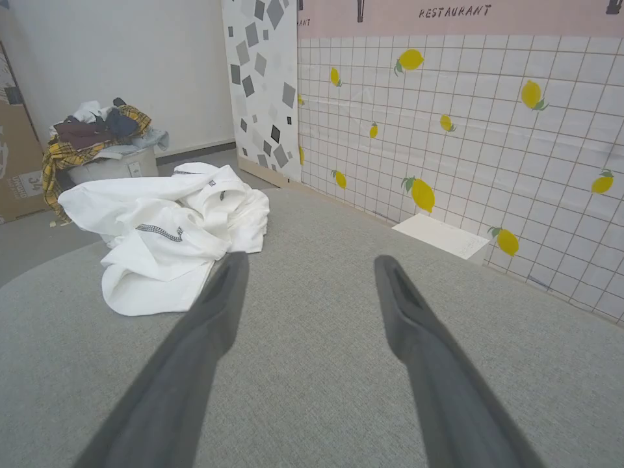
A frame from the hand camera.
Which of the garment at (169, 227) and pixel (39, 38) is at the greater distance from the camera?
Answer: The farther one is pixel (39, 38).
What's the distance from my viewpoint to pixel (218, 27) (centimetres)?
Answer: Depth: 175.8 centimetres.
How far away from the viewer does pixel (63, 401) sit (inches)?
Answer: Estimated at 9.8 inches.
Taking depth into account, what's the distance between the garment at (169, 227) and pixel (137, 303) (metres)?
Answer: Approximately 0.097 metres.
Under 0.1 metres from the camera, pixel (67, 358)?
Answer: nope
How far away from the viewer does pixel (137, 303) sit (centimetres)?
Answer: 33.7 centimetres.
